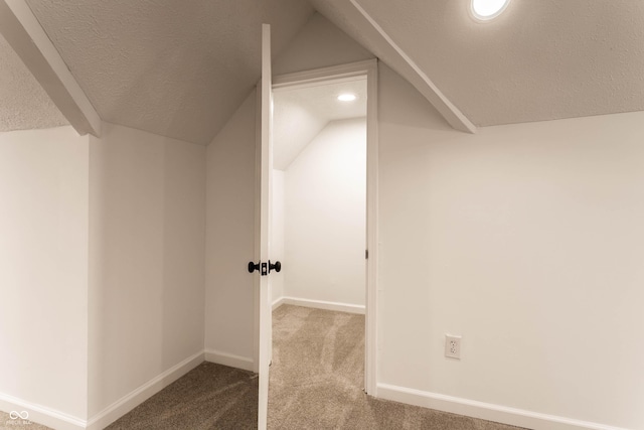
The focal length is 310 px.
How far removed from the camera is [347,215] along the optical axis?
3451mm

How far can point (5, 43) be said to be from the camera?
1248 mm

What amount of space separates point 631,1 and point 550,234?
3.21 feet

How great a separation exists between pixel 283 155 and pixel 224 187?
1.21m

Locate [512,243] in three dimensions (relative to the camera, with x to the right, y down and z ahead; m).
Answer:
(1.00, 0.15, 1.62)

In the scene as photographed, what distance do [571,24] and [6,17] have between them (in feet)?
6.46

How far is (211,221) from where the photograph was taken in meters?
2.27

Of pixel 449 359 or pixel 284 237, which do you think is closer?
pixel 449 359

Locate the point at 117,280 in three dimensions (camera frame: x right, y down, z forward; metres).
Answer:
(-1.10, 0.35, 1.66)

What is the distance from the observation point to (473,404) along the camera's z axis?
5.49 feet

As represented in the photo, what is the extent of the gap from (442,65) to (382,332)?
4.78 ft

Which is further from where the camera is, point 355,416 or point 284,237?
point 284,237

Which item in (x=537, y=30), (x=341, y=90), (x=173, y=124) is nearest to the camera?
(x=537, y=30)

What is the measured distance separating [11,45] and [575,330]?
2.72m

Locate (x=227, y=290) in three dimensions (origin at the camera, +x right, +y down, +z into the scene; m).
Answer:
(-0.68, 0.54, 2.23)

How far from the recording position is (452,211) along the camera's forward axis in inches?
67.7

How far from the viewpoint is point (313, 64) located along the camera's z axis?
200 centimetres

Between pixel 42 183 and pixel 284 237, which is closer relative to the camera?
pixel 42 183

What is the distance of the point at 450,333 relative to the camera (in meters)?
1.73

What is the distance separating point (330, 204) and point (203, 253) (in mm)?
1630

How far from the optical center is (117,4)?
3.99 ft

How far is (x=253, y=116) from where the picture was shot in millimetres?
2156

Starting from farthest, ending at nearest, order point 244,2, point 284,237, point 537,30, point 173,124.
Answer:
point 284,237, point 173,124, point 244,2, point 537,30
